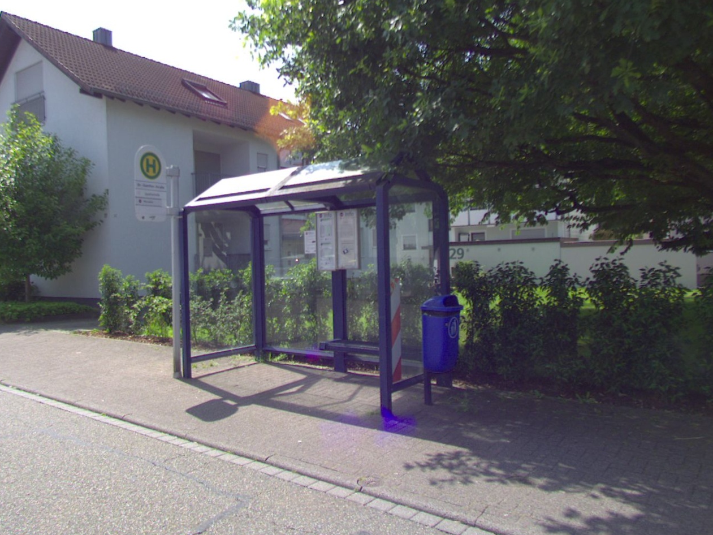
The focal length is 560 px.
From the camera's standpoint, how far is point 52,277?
14.9 metres

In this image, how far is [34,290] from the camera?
1791 cm

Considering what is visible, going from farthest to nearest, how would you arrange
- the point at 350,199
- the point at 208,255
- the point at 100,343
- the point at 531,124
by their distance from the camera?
the point at 208,255 → the point at 100,343 → the point at 350,199 → the point at 531,124

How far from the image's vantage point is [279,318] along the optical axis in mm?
8753

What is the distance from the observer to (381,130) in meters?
6.46

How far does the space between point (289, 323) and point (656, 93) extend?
5528 millimetres

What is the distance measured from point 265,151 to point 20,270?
1086 centimetres

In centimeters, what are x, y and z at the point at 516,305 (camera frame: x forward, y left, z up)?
(678, -180, -42)

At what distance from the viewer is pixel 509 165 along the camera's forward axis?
10772 mm

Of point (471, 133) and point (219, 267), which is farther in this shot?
point (219, 267)

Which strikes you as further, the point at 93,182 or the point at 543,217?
the point at 93,182

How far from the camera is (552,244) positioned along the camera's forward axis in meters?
30.9

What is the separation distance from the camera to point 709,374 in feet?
18.8

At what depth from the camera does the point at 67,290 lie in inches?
672

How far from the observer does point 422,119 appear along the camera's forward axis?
547 centimetres

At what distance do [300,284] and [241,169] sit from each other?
14.3m

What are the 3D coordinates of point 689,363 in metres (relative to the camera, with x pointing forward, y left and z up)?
(5.90, -3.12, -0.88)

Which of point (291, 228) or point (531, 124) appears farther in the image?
point (291, 228)

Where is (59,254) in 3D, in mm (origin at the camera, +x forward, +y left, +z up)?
(15050, 8427, 366)

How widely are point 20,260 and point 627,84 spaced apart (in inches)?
586

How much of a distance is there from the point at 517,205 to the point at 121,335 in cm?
925

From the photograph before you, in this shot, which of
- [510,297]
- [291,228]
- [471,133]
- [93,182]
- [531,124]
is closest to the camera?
[471,133]

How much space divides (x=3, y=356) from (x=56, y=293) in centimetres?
939
